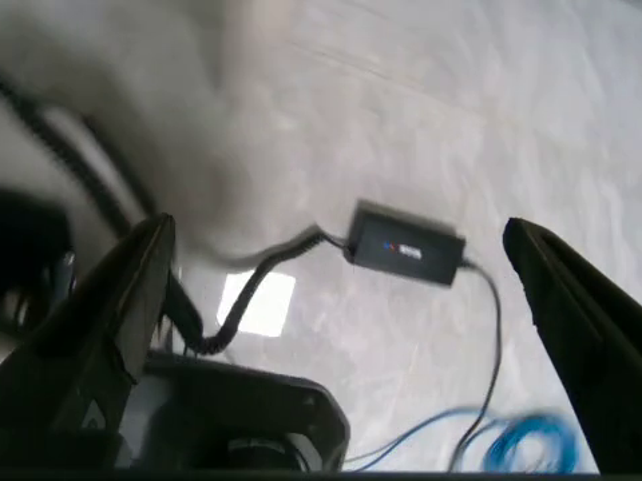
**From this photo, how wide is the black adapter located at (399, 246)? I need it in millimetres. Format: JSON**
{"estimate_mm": 106}

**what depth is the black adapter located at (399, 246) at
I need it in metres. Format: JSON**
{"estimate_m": 0.797}

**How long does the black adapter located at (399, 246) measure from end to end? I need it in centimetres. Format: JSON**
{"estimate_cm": 21.9}

